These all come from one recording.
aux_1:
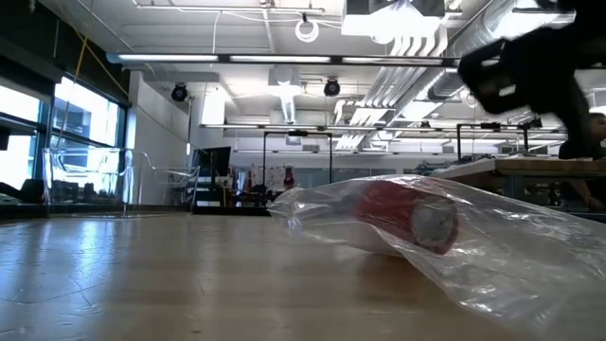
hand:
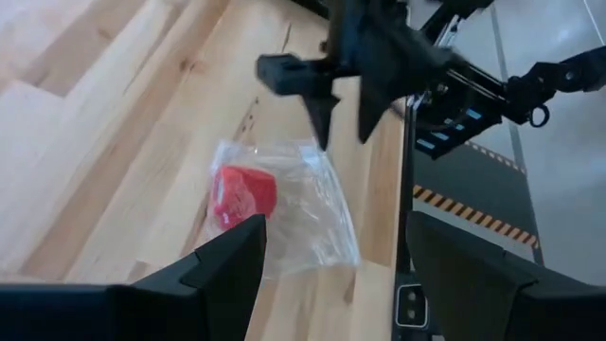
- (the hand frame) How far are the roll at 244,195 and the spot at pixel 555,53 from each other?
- About 3.753 m.
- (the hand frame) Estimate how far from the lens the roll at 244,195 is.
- About 0.315 m.
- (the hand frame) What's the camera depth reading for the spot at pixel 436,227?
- About 0.088 m.
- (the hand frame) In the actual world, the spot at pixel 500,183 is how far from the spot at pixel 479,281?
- About 1.987 m.
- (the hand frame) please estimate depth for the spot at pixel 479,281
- About 0.066 m.
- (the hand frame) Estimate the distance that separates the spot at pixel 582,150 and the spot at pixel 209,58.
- About 3.072 m.
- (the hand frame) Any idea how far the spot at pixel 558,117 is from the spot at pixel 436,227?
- About 3.162 m.
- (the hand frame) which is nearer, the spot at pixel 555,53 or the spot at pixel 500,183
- The spot at pixel 500,183.
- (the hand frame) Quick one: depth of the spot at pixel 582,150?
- About 2.406 m.
